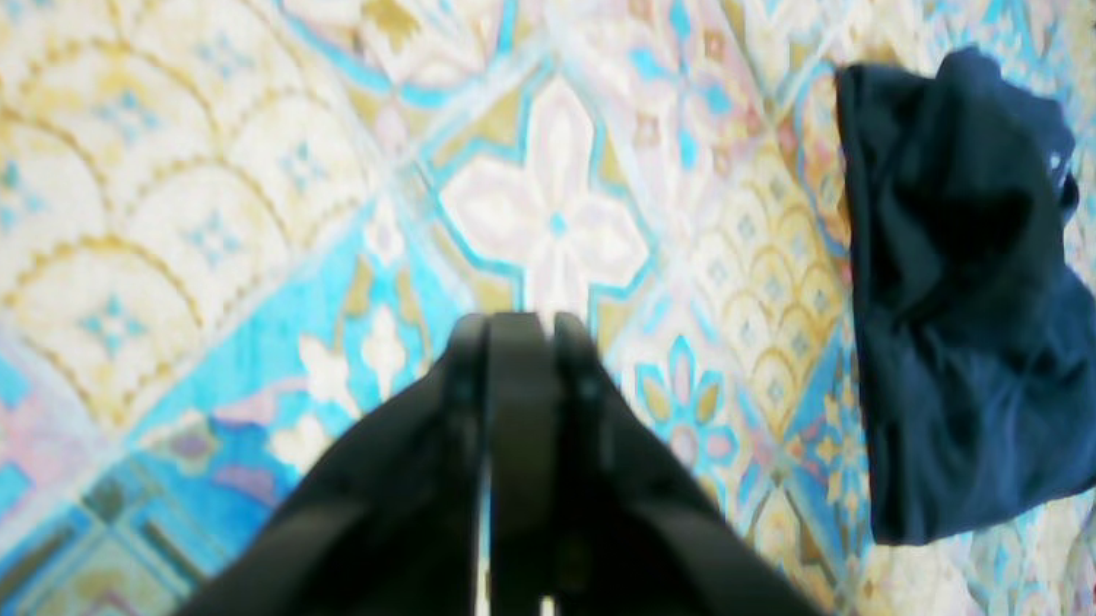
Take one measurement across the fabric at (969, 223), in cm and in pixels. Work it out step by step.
Actual size ≈ 24.1 cm
Edges: (955, 53), (995, 523)
Apparent size = √((995 - 955)² + (523 - 53)²) = 472 px
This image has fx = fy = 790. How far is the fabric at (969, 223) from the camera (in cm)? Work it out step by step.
Distance = focal length · actual size / apparent size = 790 · 24.1 / 472 = 40.3 cm
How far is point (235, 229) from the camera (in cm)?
17.4
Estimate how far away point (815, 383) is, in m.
0.341
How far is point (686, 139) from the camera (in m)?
0.287
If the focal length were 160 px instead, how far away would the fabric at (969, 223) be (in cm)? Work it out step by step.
Distance = focal length · actual size / apparent size = 160 · 24.1 / 472 = 8.2 cm
